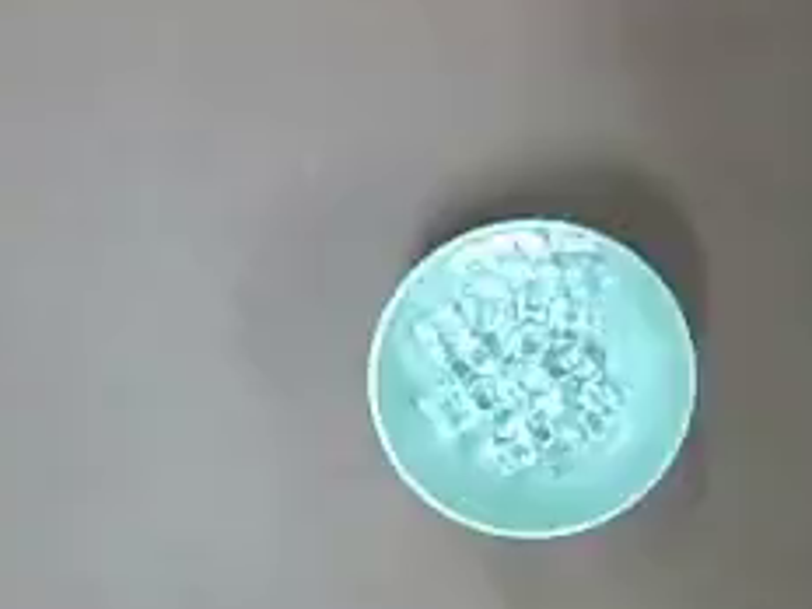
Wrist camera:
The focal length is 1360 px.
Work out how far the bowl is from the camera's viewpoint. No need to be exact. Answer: Roughly 60 centimeters from the viewpoint.
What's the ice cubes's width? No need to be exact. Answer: 8 centimeters wide.
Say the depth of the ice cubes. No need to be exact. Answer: Roughly 59 centimeters from the viewpoint.
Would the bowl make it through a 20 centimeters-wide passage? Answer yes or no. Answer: yes
